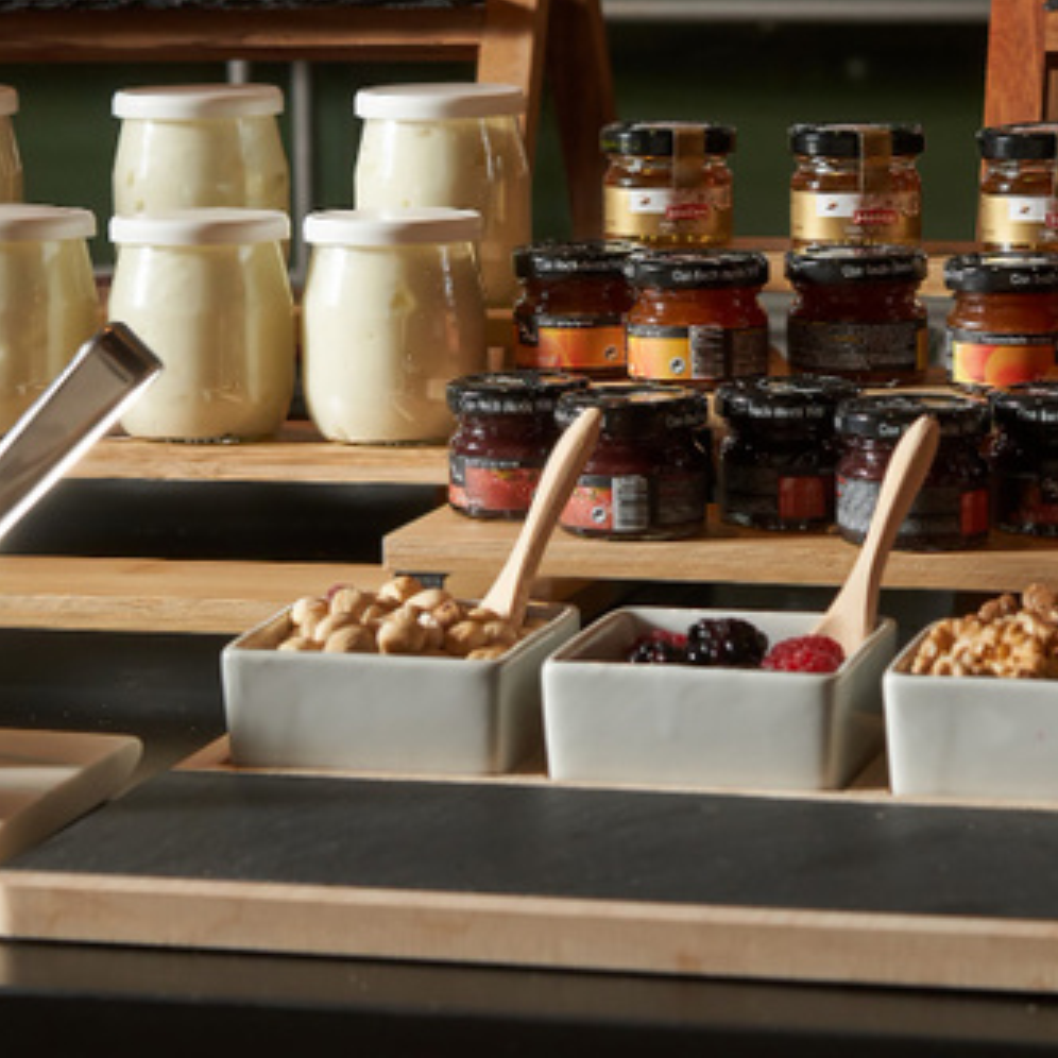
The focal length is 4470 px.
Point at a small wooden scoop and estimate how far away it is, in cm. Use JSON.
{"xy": [881, 540], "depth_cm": 148.6}
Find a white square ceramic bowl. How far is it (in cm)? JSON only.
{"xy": [387, 702], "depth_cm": 144.4}
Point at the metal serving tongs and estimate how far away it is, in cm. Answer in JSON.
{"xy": [30, 457], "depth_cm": 143.9}
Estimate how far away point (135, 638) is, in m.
1.68
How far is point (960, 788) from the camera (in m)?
1.40
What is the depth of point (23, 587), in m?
1.64
